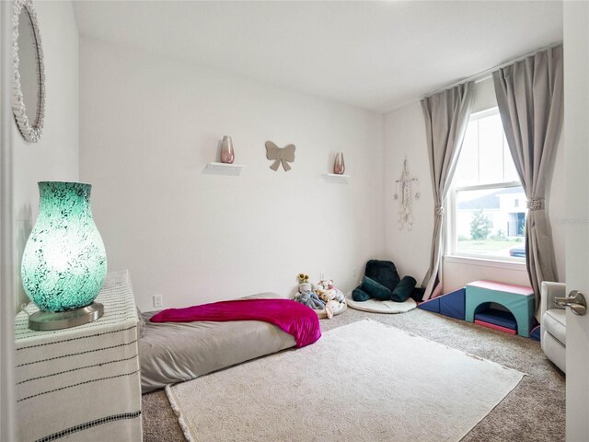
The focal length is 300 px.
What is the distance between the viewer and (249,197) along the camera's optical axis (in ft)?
11.2

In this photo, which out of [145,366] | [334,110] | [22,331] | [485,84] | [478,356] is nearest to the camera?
[22,331]

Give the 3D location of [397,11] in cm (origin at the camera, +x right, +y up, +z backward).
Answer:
(79, 160, -231)

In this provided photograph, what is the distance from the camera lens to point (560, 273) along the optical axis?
2832 mm

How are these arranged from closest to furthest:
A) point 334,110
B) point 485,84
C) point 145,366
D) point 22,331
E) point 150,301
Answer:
point 22,331, point 145,366, point 150,301, point 485,84, point 334,110

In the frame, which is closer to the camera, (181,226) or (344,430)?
(344,430)

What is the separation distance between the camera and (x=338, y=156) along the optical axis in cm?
401

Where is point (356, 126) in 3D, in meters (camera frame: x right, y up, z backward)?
(0.89, 1.35, -4.32)

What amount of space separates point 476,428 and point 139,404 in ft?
5.53

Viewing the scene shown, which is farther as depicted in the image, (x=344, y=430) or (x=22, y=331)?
(x=344, y=430)

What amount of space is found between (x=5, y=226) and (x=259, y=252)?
115 inches

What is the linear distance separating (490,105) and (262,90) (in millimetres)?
2565

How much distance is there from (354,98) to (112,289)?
3656 mm

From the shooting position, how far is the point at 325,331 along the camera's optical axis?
3.01 meters

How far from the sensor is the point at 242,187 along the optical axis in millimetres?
3363

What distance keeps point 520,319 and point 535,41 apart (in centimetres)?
254

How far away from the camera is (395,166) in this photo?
4426mm

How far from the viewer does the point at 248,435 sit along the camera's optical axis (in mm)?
1581

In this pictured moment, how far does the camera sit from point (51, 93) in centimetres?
154

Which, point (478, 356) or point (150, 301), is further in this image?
point (150, 301)

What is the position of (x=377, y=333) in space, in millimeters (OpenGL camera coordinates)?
(807, -1093, -2922)

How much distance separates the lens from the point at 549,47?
9.06 ft

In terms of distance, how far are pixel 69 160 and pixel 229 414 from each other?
1.99m
